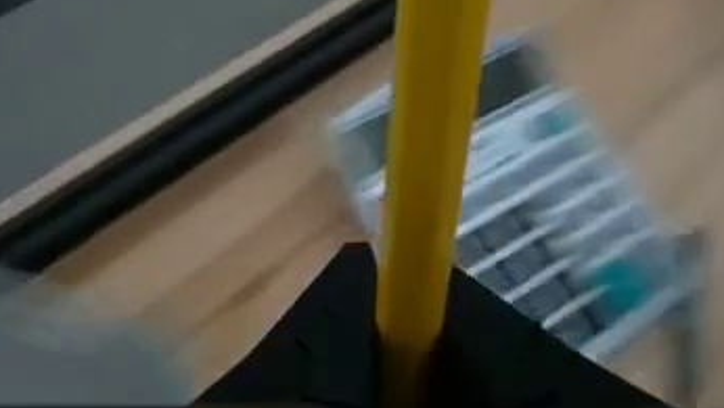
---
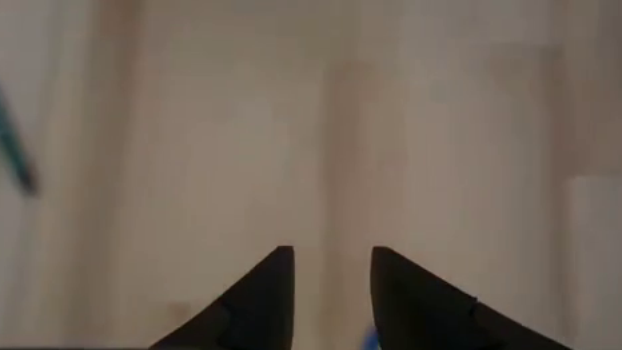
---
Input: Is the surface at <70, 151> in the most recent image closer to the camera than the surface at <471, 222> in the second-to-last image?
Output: Yep.
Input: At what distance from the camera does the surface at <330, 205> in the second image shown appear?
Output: 24cm.
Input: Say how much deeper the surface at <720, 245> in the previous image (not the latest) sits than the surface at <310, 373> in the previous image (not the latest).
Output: 27cm.
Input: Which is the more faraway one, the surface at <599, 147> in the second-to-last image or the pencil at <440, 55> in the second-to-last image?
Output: The surface at <599, 147> in the second-to-last image.
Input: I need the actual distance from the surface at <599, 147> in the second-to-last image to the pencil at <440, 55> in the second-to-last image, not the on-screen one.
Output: 29cm.
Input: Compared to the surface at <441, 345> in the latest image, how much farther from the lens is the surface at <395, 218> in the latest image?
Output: 18cm.
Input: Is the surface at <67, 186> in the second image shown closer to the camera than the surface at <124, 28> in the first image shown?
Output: Yep.
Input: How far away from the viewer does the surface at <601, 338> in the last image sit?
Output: 24cm.
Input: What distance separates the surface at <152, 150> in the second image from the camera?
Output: 24cm.
